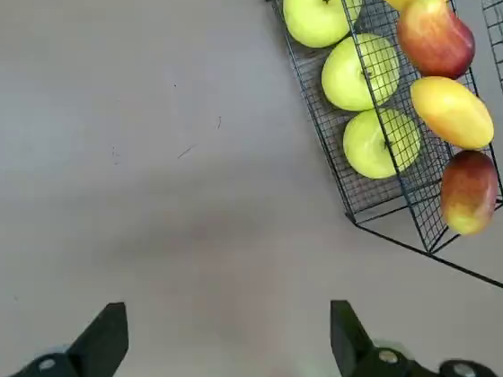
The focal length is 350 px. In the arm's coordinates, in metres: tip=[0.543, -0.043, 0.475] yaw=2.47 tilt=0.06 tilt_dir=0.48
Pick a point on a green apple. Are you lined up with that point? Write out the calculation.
Green apple: at (344, 82)
Where the gripper would land: (253, 168)
Gap right in the image ≈ 0.131 m
Gap up in the image ≈ 0.135 m
Image right, in the arm's axes = (cos(yaw), sin(yaw)) = (cos(2.47), sin(2.47)) = (-0.783, 0.622)
Image up, in the arm's axes = (-sin(yaw), cos(yaw)) = (-0.622, -0.783)
Move = gap right × image right + gap up × image up = 0.131 × (-0.783, 0.622) + 0.135 × (-0.622, -0.783) = (-0.187, -0.024) m
New position = tip + move = (0.543, -0.043) + (-0.187, -0.024) = (0.356, -0.067) m
Length of the move = √((-0.187)² + (-0.024)²) = 0.189 m
Lined up (within 0.02 m)? 0.189 ≥ 0.02, so no
